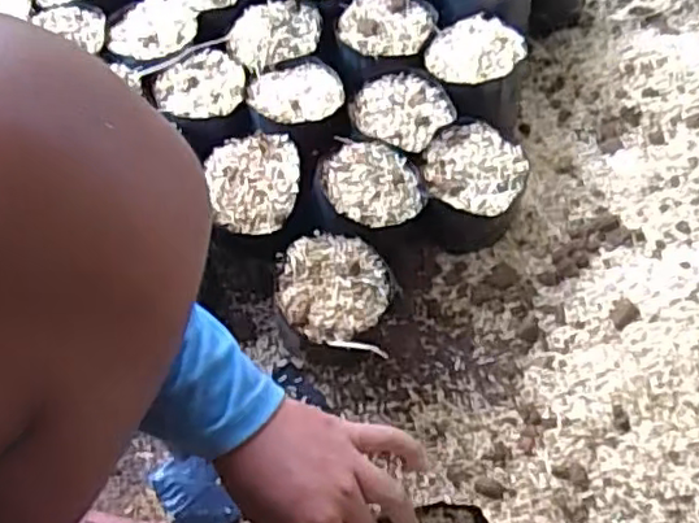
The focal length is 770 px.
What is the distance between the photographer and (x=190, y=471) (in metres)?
0.652

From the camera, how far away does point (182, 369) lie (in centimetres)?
47.8

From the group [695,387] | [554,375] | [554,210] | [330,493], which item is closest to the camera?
[330,493]

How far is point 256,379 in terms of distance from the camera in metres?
0.509

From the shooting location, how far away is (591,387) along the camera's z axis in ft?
2.170

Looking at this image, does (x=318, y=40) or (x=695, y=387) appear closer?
(x=695, y=387)

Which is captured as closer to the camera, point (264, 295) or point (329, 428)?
point (329, 428)

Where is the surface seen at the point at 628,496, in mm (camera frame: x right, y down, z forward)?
(212, 178, 622)

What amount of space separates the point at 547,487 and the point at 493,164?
0.268 m

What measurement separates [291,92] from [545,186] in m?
0.264

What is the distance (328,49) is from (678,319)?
39.4 cm

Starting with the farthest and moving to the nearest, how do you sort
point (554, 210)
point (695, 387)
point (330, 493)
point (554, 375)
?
point (554, 210) > point (554, 375) > point (695, 387) > point (330, 493)

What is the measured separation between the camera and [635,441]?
0.630 meters

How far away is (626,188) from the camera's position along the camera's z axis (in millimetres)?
766

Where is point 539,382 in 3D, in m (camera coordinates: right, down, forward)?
(0.163, 0.103, 0.689)

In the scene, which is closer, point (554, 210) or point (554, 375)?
point (554, 375)

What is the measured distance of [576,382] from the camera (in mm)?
671

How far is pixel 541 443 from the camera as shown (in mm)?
655

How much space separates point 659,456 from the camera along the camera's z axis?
0.618 metres

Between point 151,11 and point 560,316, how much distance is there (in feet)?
1.641

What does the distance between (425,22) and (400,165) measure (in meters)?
0.168

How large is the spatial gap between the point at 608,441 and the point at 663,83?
0.390 m

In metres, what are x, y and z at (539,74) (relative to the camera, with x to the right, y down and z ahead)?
(0.207, -0.206, 0.846)
